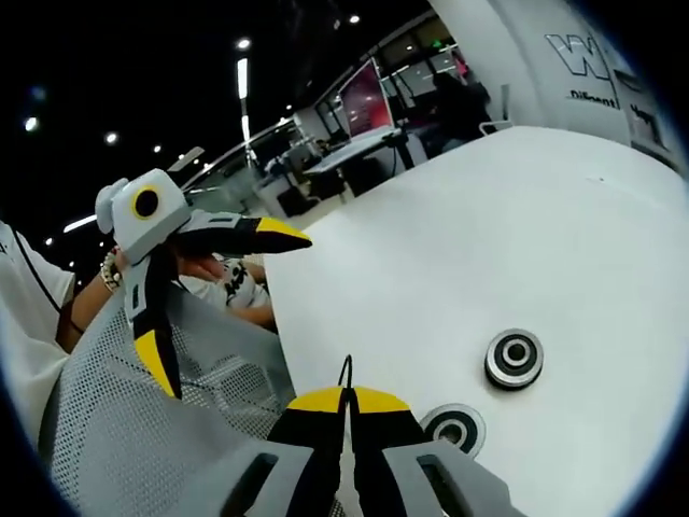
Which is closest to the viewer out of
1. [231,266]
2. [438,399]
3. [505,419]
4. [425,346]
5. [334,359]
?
[505,419]

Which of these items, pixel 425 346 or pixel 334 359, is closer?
pixel 425 346

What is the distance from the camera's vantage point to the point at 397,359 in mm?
173

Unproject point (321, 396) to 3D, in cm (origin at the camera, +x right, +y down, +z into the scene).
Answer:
(-1.1, 5.2, 8.7)

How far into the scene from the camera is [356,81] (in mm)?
526

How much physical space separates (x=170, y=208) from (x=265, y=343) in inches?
7.07

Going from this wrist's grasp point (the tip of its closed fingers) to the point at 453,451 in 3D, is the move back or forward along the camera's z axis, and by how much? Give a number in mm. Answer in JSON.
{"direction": "back", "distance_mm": 79}

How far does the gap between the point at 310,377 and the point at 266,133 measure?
5.091m

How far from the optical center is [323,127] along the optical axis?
13.493 ft

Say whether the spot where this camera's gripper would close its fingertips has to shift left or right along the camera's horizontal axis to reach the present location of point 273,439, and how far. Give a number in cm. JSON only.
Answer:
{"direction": "left", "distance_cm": 2.7}

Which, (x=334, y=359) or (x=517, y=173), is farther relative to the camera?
(x=517, y=173)

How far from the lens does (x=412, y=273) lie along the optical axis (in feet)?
0.809

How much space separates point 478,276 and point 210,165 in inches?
212.00

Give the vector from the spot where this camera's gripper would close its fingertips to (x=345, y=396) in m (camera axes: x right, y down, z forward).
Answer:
(-0.005, -0.009, -0.036)

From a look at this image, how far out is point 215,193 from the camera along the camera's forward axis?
4171 millimetres

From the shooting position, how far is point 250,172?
416.3 cm

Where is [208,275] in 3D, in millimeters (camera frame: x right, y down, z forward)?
(-143, 0, 204)

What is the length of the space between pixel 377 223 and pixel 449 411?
32.4cm

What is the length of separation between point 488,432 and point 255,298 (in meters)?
0.686

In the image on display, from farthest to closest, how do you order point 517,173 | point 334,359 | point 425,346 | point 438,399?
1. point 517,173
2. point 334,359
3. point 425,346
4. point 438,399

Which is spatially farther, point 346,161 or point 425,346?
point 346,161

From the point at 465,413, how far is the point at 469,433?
14 mm

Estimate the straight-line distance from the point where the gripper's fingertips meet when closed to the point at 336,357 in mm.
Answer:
79

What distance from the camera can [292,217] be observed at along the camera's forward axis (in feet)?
11.649

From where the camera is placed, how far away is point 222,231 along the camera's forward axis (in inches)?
6.64

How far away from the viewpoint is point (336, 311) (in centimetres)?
25.1

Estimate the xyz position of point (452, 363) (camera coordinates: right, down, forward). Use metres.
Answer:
(0.078, 0.066, 0.148)
